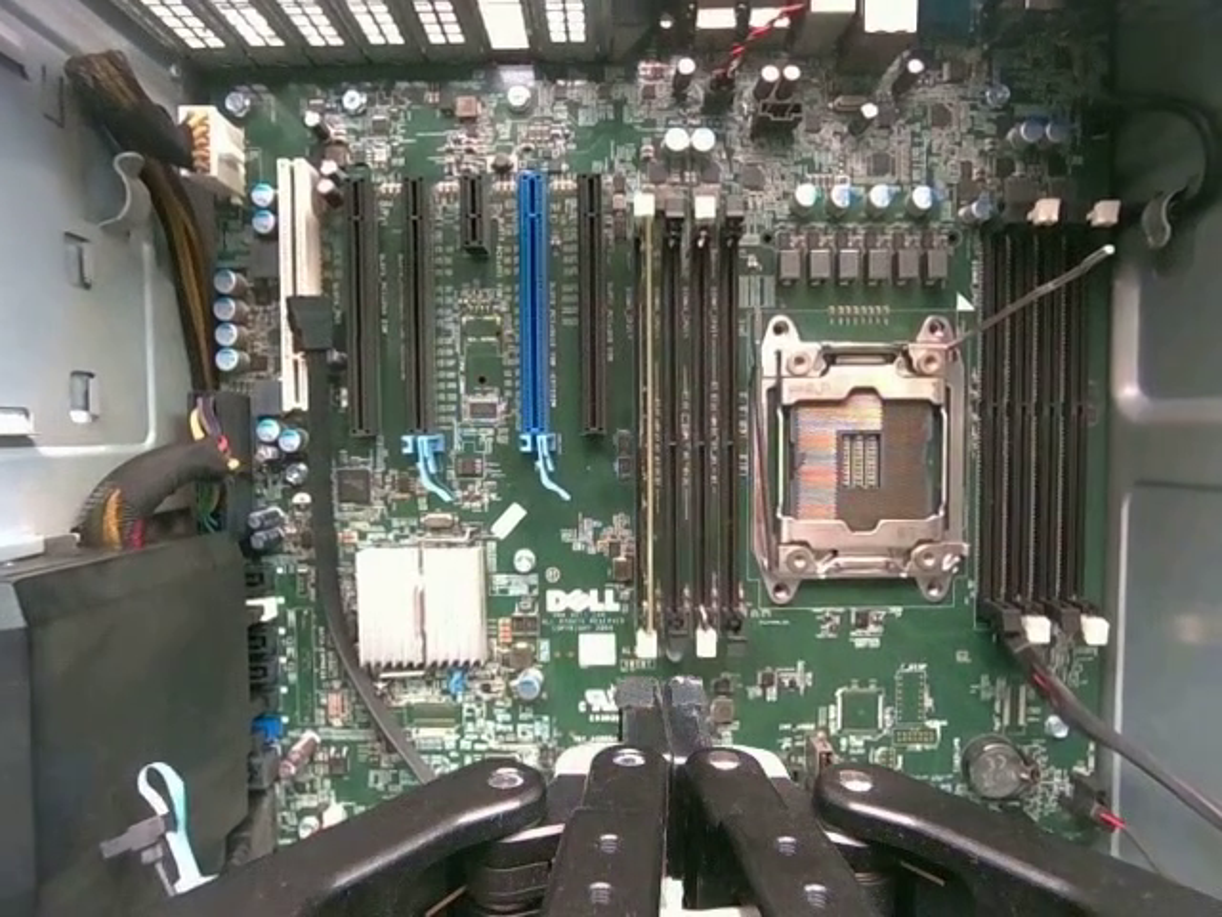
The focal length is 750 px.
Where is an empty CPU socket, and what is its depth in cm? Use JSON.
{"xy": [856, 455], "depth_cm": 27.0}
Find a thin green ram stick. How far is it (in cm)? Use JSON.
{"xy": [646, 419], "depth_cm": 26.9}
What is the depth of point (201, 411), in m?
0.242
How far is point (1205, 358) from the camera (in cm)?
23.4
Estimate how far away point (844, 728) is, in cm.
27.7
